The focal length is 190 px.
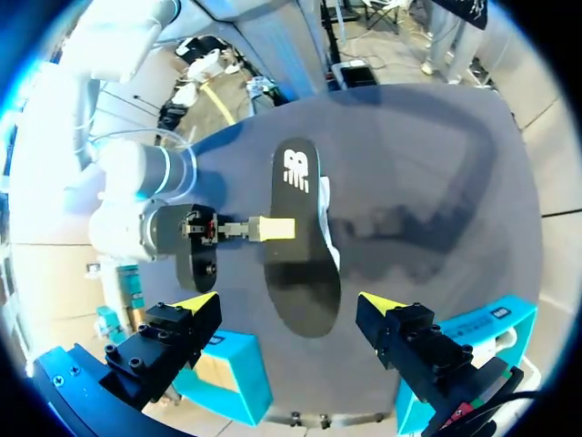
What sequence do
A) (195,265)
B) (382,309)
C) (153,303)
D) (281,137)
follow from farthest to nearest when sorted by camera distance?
(153,303), (281,137), (195,265), (382,309)

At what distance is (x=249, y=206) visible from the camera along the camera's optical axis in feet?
1.648

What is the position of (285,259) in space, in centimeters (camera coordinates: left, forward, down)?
(0.5, 22.0, 4.2)

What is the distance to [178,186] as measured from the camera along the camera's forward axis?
0.366m

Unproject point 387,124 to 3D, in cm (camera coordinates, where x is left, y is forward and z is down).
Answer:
(-24.6, 39.0, -24.7)

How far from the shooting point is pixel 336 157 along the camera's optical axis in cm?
43.2

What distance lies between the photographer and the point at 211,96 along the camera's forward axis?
1.672m

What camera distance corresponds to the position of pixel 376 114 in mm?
400

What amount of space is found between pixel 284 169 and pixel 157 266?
0.722 m

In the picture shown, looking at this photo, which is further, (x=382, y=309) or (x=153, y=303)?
(x=153, y=303)

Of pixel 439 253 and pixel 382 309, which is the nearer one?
pixel 382 309

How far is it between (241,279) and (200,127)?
5.965ft

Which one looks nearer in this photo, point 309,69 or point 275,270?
point 275,270

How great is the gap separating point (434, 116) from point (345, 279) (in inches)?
19.35

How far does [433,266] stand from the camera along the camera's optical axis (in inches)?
13.40

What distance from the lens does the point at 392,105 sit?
1.264 feet

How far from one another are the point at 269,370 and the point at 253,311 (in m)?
0.209

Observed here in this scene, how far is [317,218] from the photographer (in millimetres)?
216

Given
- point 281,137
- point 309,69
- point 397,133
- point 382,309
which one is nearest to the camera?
point 382,309

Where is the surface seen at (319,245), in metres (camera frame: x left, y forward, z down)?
(-0.034, 0.215, 0.025)

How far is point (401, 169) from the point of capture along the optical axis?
0.378 m

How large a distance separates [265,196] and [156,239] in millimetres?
316

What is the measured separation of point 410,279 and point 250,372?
0.473 m
